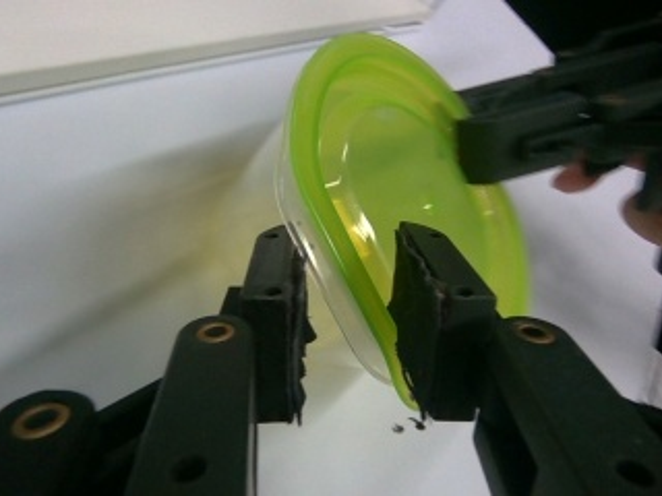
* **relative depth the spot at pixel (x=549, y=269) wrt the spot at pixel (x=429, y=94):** 4.6 inches
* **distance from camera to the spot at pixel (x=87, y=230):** 5.6 inches
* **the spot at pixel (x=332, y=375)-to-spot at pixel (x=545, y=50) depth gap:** 11.9 inches
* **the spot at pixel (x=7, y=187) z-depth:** 5.3 inches
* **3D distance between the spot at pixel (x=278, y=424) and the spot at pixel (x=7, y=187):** 4.5 inches
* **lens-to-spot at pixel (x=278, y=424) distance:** 5.7 inches
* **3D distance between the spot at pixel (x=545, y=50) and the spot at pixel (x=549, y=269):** 11.9 inches
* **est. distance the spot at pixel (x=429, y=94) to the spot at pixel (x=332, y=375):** 4.1 inches
